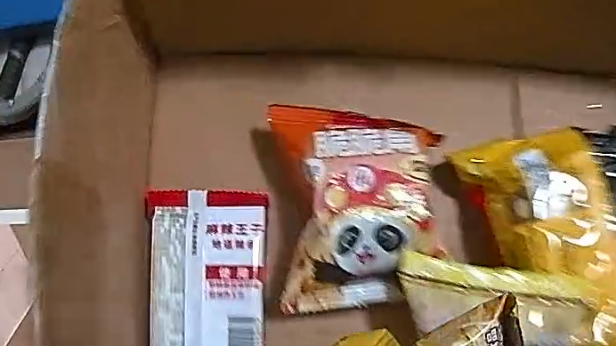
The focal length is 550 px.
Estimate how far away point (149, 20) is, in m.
0.224
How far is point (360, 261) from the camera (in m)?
0.241
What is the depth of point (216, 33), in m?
0.243
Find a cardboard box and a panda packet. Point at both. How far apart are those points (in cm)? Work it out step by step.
Cardboard box: at (196, 24), depth ~ 23.4 cm
Panda packet: at (364, 173), depth ~ 23.9 cm
Difference across the image ~ 10.7 cm
Depth difference = 23.9 - 23.4 = 0.5 cm
Distance = sqrt(difference across the image**2 + depth difference**2) = sqrt(10.7**2 + 0.5**2) = 10.7 cm
